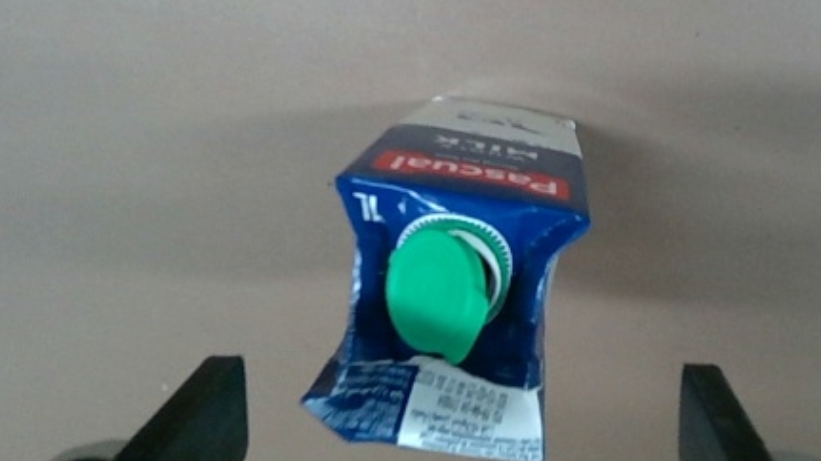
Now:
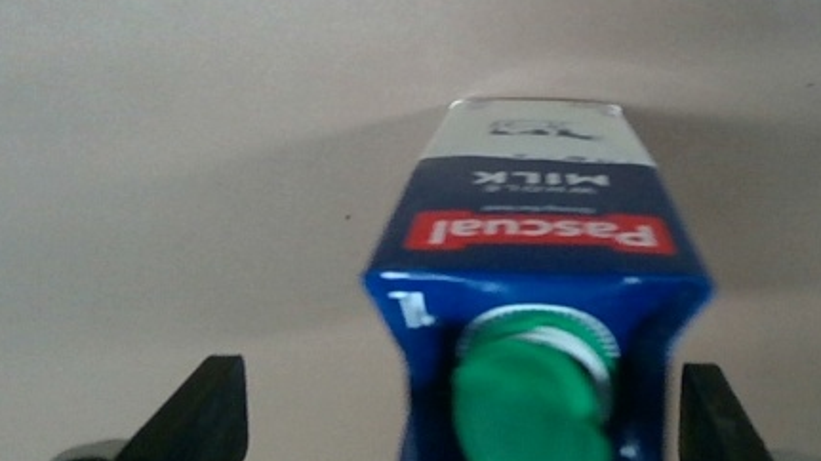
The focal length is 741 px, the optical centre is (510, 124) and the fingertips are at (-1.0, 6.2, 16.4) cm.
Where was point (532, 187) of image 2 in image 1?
[477, 150]
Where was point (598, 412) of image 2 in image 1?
[489, 296]
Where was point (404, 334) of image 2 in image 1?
[360, 224]
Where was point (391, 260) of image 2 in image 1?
[358, 171]
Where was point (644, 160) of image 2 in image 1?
[575, 152]
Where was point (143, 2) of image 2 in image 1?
out of view
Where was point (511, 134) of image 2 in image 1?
[473, 120]
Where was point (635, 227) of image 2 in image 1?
[546, 182]
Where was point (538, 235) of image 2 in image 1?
[471, 174]
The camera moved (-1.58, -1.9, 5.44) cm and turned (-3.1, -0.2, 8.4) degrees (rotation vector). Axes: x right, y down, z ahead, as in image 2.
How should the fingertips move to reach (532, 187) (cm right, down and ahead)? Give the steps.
In image 1: (477, 150)
Lens distortion: small
With the camera's turn undone = (477, 150) rotated by (3.1, 0.2, -8.4) degrees = (481, 114)
Shift in y = 114 - 187 = -73 px
Pixels from centre = 114 - 124 = -10 px
Depth = (focal length * move down - pixels from centre * move ahead) / shift = (741 * (-1.9) - (-10) * 5.44) / (-73) = (-1407.9 - (-54.4)) / (-73) = -1353.5 / (-73) = 18.5 cm
Right of the camera = (x - centre x) * depth / focal length = (532 - 510) * 18.5 / 741 = 0.5 cm
Down from the camera = (y - centre y) * depth / focal length = (187 - 124) * 18.5 / 741 = 1.6 cm
From the fingertips = (right, down, depth) - fingertips = (0.5, 1.6, 18.5) - (-1.0, 6.2, 16.4) = (1.5, -4.6, 2.1) cm
Is that point where the fingertips would close? no
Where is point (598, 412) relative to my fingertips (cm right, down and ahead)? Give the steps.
In image 1: (489, 296)
Lens distortion: small
With the camera's turn undone = (489, 296) rotated by (3.1, 0.2, -8.4) degrees = (514, 255)
Shift in y = 255 - 412 = -157 px
Pixels from centre = 255 - 124 = 131 px
Depth = (focal length * move down - pixels from centre * move ahead) / shift = (741 * (-1.9) - 131 * 5.44) / (-157) = (-1407.9 - 712.64) / (-157) = -2120.54 / (-157) = 13.5 cm
Right of the camera = (x - centre x) * depth / focal length = (598 - 510) * 13.5 / 741 = 1.6 cm
Down from the camera = (y - centre y) * depth / focal length = (412 - 124) * 13.5 / 741 = 5.2 cm
From the fingertips = (right, down, depth) - fingertips = (1.6, 5.2, 13.5) - (-1.0, 6.2, 16.4) = (2.6, -1.0, -2.9) cm
Is that point where the fingertips would close? maybe
